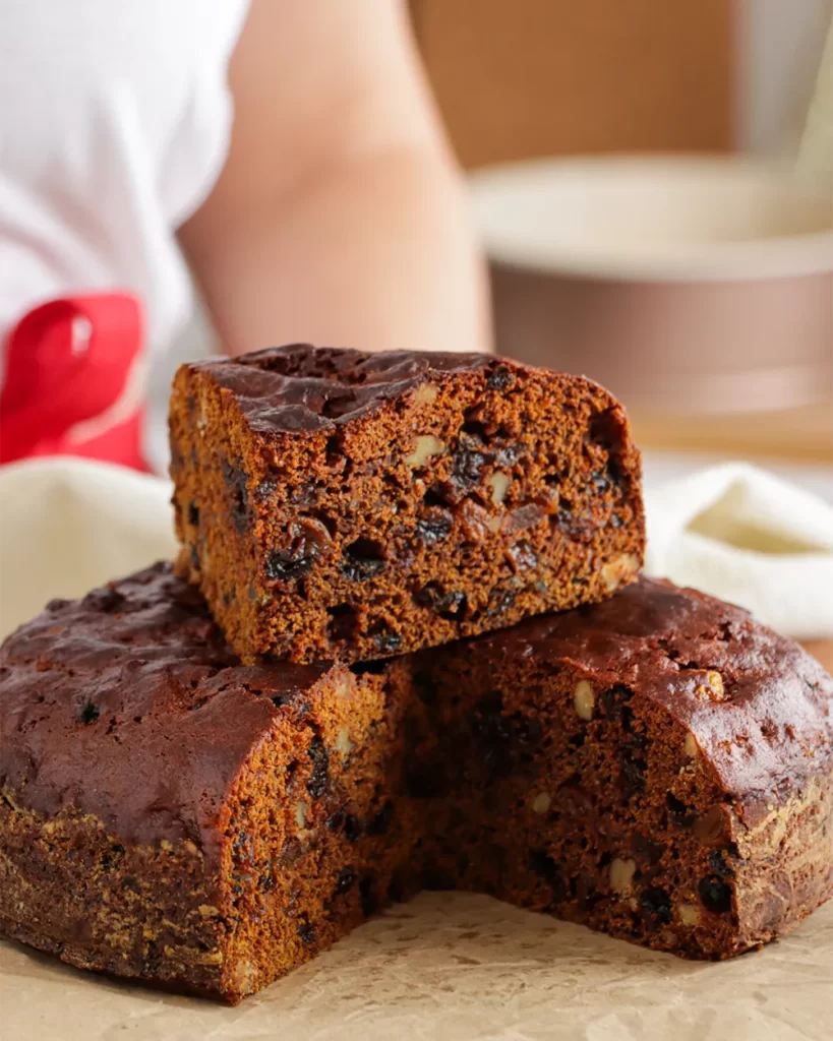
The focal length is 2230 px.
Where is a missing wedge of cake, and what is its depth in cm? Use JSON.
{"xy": [395, 495], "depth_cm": 51.9}
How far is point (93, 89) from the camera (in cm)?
67.0
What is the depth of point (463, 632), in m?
0.536
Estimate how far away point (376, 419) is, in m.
0.509
